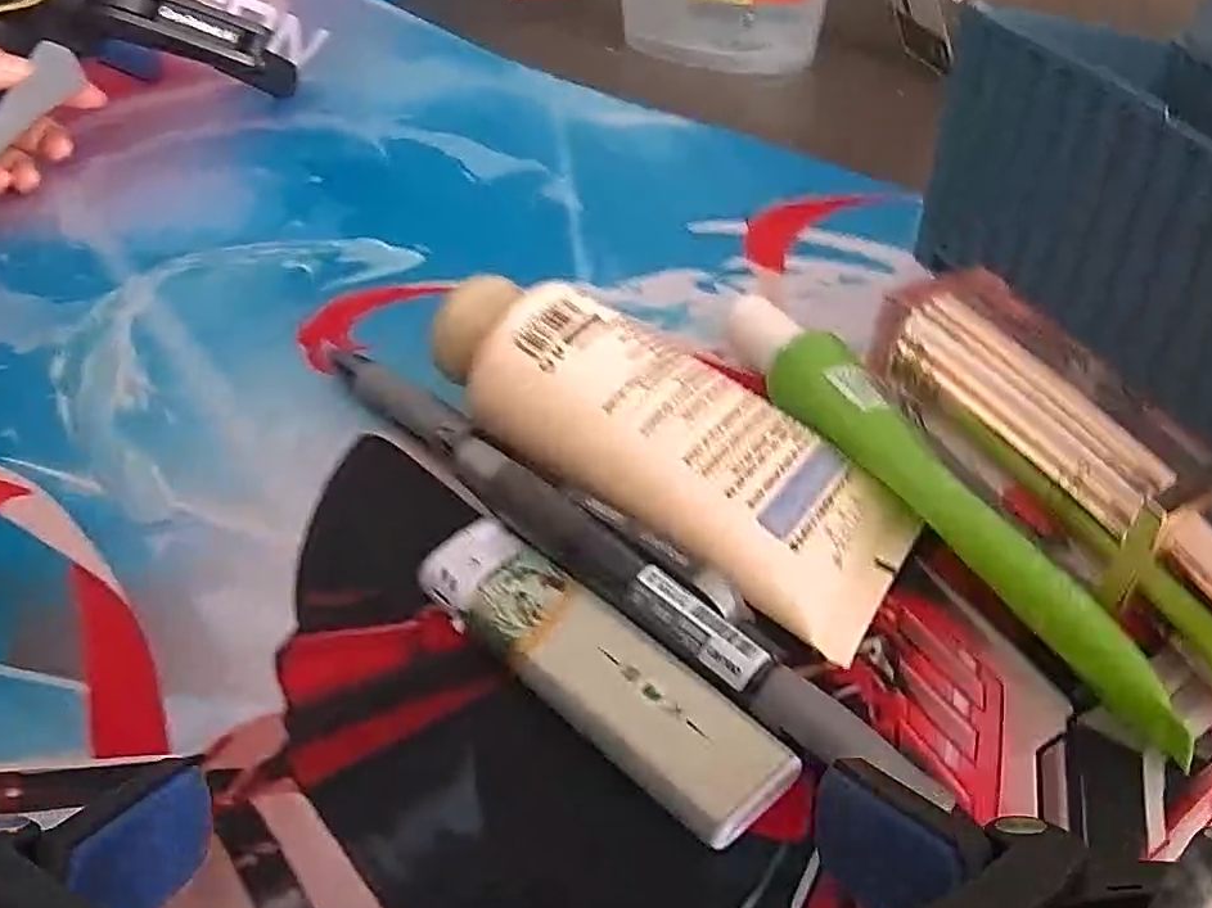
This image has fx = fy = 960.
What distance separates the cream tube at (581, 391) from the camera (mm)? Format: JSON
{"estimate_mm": 197}
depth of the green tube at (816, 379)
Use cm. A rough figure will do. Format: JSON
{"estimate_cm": 21}
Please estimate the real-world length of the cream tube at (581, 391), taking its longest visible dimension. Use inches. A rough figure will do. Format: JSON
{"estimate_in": 5}
